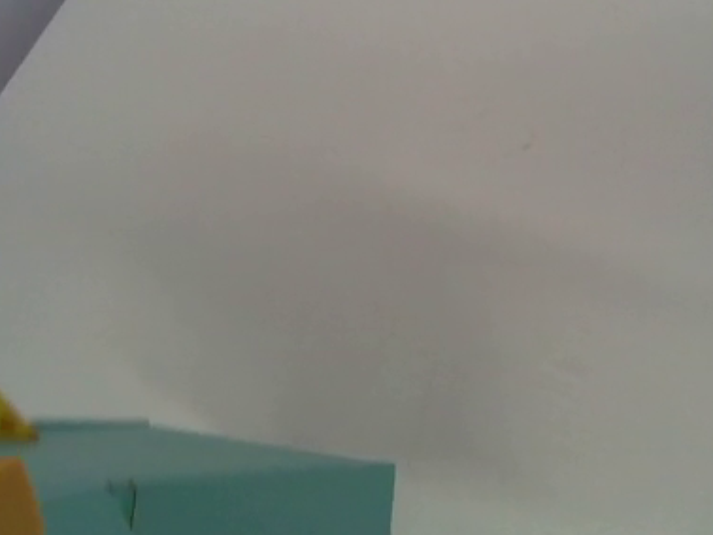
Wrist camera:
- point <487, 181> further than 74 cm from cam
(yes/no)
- No
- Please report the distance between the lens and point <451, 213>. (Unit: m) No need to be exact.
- Roughly 0.39 m.
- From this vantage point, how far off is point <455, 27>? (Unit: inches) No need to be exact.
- Point <455, 27> sits about 17 in away.
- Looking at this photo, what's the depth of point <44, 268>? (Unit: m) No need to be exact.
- Estimated at 0.55 m.
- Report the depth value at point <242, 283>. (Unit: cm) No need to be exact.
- The depth is 44 cm.
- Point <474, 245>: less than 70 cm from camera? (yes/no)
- Yes
